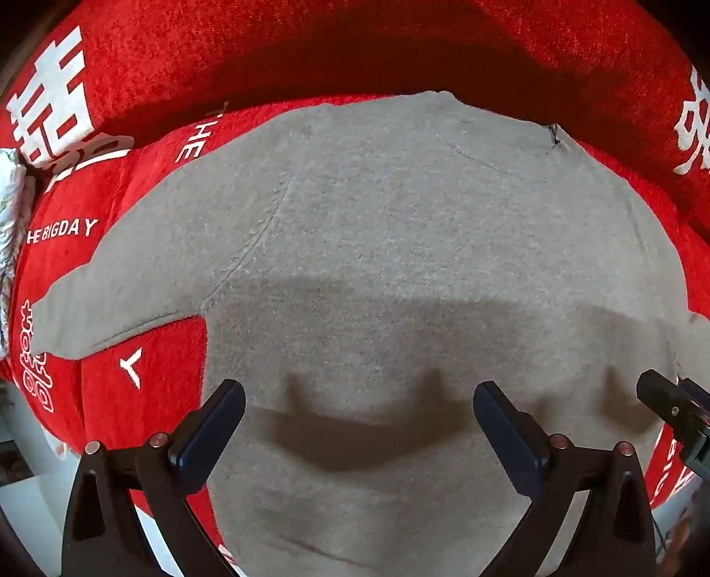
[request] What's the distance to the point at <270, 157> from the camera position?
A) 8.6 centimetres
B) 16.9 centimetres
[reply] B)
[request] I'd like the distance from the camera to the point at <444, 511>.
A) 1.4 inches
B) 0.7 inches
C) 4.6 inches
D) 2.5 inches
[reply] C)
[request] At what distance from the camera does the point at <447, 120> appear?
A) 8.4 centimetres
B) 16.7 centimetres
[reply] B)
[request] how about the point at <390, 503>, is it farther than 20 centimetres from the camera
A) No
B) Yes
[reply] A)
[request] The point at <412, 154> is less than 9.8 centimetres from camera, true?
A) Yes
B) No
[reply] B)
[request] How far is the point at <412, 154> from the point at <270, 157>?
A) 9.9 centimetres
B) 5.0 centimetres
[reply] A)
